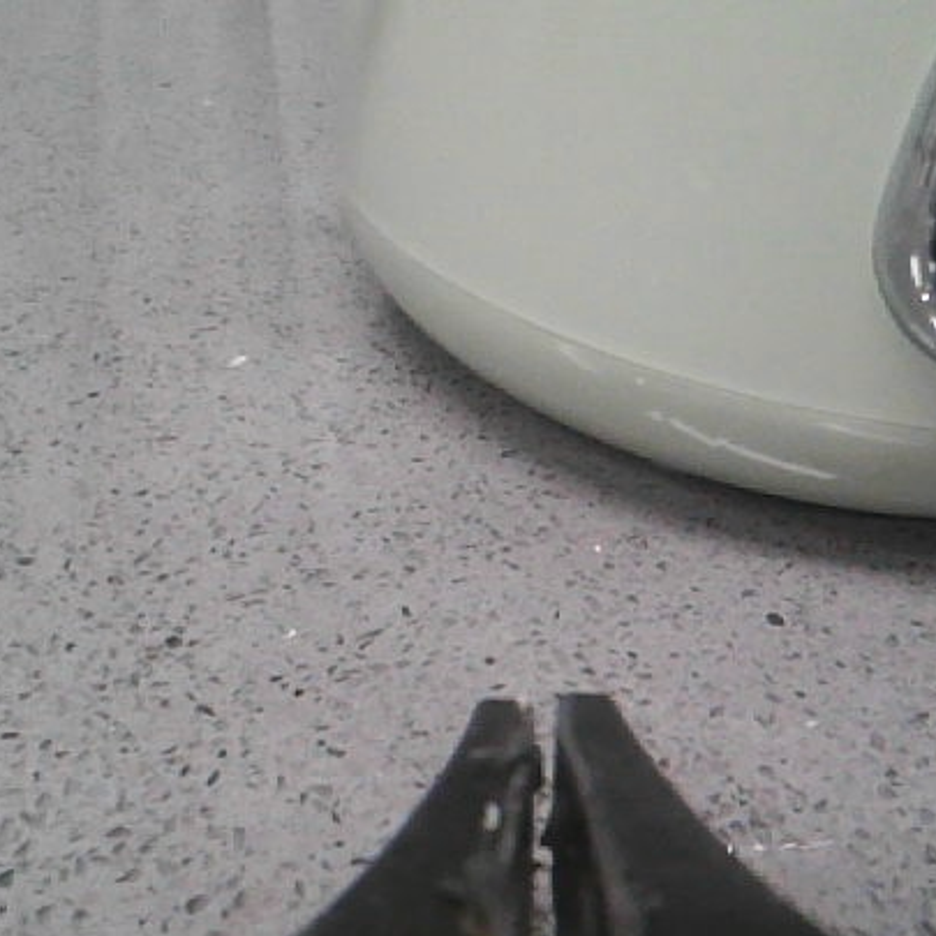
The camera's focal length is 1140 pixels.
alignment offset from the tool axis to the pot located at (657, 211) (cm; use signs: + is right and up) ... (2.1, 5.2)
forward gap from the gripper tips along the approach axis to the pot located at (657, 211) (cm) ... 9.5
